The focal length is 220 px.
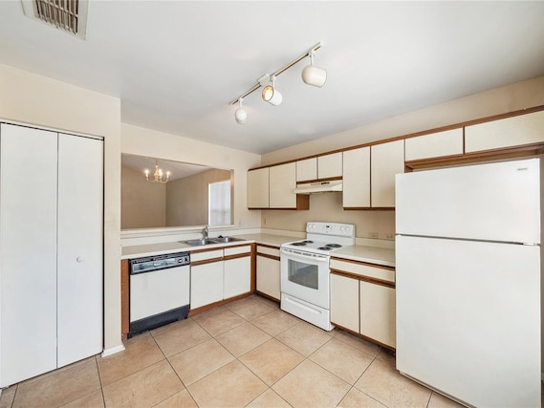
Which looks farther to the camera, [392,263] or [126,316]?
[126,316]

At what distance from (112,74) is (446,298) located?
3.03 meters

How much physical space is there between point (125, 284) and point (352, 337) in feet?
7.87

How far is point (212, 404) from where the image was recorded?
61.8 inches

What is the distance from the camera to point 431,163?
2.07 metres

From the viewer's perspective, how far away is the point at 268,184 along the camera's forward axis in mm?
3694

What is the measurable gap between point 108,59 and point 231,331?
2675mm

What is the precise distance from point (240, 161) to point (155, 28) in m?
2.73

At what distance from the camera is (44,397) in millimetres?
1676

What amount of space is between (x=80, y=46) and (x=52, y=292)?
6.18ft

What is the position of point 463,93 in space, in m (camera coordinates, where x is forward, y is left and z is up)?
(1.96, -1.77, 1.02)

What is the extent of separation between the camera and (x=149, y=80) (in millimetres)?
1898

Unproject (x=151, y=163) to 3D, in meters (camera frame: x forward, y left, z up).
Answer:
(4.68, 2.44, 0.82)

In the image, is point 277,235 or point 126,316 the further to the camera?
point 277,235

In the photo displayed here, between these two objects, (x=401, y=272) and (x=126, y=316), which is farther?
(x=126, y=316)

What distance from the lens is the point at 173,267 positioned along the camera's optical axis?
2.61 m

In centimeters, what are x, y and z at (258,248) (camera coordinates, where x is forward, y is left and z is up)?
(337, 19, -68)

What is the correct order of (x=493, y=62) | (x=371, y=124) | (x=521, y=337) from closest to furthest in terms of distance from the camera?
(x=521, y=337) < (x=493, y=62) < (x=371, y=124)

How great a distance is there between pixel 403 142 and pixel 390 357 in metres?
2.02

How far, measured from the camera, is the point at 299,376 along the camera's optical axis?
1.80 metres

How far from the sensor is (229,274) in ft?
10.2

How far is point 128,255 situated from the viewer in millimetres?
2353

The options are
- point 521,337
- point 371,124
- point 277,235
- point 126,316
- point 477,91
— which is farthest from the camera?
point 277,235
